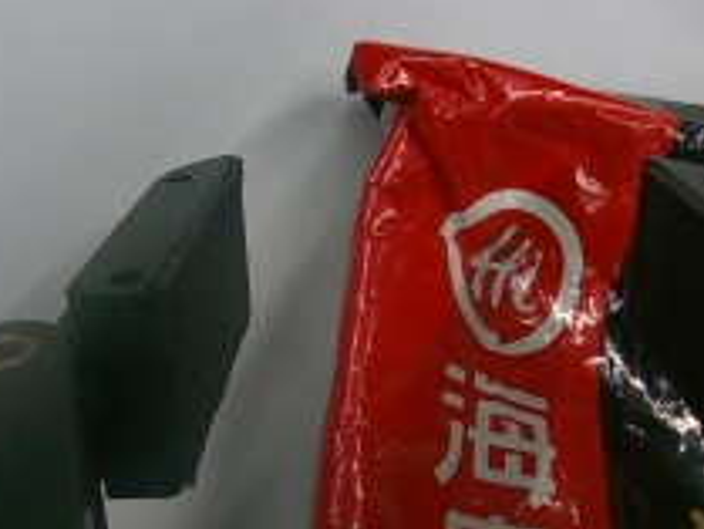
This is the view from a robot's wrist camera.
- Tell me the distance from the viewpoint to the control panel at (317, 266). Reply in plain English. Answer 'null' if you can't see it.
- null
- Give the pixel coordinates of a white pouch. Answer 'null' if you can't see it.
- null
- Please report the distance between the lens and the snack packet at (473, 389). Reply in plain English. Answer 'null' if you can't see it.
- In camera coordinates, the snack packet at (473, 389) has a depth of 105 mm.
